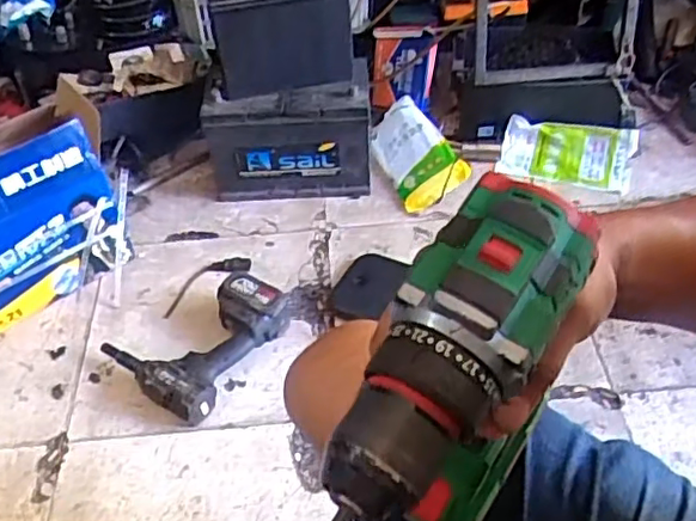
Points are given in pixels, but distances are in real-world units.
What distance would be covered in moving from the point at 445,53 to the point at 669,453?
0.879 m

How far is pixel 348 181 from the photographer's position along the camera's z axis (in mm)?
1382

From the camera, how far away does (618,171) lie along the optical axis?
139.6 centimetres

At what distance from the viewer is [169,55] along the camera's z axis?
1.413 m

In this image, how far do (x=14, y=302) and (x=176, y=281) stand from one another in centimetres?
26.1

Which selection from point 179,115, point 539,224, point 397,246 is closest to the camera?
point 539,224

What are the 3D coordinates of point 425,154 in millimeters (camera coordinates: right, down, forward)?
(148, -203, 1385)

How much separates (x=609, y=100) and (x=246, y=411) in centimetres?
94.0

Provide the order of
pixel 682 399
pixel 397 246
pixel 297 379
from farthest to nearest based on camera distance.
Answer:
1. pixel 397 246
2. pixel 682 399
3. pixel 297 379

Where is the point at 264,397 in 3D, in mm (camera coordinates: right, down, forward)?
(-125, 206, 1087)

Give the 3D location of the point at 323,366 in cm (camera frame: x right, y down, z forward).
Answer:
(-2.0, 8.6, 58.9)

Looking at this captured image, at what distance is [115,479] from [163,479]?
0.222 ft

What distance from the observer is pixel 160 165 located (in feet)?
4.747

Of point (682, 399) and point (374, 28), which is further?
point (374, 28)

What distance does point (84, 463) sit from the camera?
3.361 ft

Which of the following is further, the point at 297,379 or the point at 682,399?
the point at 682,399

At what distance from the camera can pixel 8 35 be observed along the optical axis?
1395mm

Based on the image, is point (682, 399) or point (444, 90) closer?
point (682, 399)

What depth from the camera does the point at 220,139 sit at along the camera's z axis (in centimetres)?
129.7

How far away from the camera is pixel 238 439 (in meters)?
1.043

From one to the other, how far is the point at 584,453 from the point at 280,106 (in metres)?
0.910

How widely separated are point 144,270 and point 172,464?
1.297 feet

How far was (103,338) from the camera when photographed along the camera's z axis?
1166 millimetres
